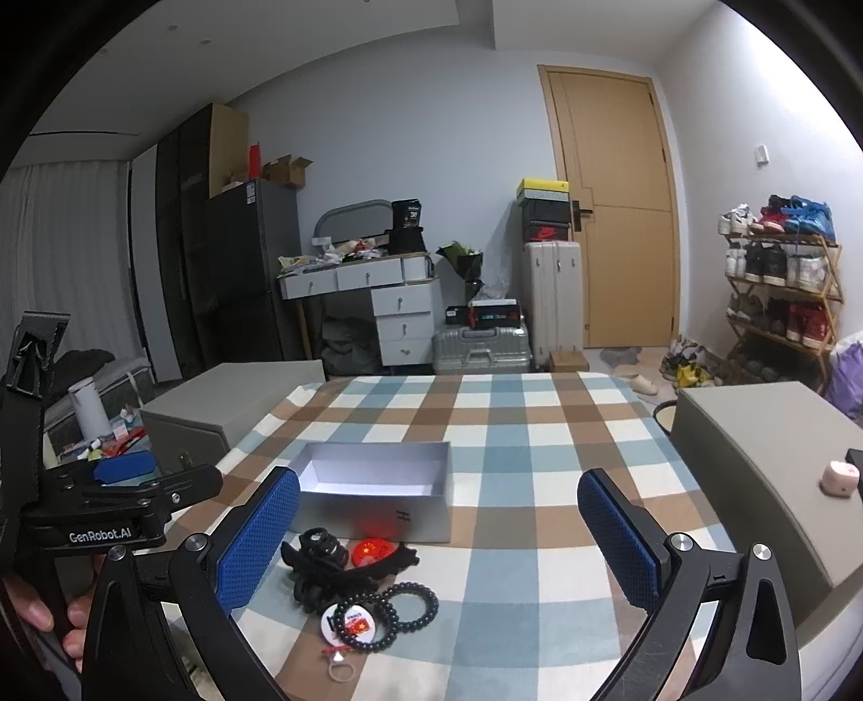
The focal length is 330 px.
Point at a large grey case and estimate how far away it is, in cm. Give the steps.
Position in the image: (468, 351)
Edges: (434, 352), (529, 348)
Size in pixels = sqrt((529 - 434)^2 + (352 - 348)^2) = 95 px
Real size: about 46.4 cm
Distance from the camera = focal length * real size / size in pixels = 330 * 46.4 / 95 = 161.2 cm
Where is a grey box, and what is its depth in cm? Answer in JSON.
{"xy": [403, 509], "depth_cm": 28.7}
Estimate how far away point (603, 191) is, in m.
1.81
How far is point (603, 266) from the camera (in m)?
2.00
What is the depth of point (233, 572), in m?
0.06
